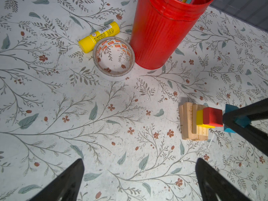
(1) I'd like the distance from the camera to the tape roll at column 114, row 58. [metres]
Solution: 0.274 m
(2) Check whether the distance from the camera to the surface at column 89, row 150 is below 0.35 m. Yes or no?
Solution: Yes
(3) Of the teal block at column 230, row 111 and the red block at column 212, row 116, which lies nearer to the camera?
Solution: The teal block
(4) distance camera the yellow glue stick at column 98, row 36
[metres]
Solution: 0.251 m
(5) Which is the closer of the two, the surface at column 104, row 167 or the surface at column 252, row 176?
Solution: The surface at column 104, row 167
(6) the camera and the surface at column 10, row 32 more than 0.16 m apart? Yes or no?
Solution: Yes
